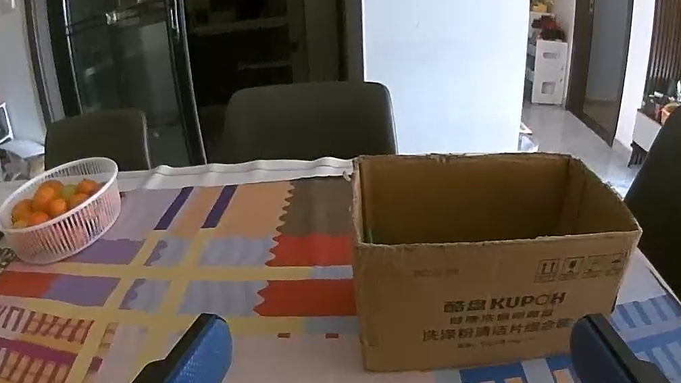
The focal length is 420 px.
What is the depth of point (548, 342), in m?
0.35
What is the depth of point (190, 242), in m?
0.54
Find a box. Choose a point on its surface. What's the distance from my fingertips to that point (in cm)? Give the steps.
Where the fingertips would meet: pixel (399, 307), depth ≈ 13.1 cm
Box: pixel (478, 257), depth ≈ 29.1 cm
Ahead = object depth − fingertip depth = 29.1 − 13.1 = 16.0 cm
Right of the fingertips ≈ 5.6 cm
Down from the fingertips ≈ 0.6 cm
Straight-line distance = √(ahead² + right² + down²) = √(16.0² + 5.6² + 0.6²) = 17.0 cm
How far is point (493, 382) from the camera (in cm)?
34.7
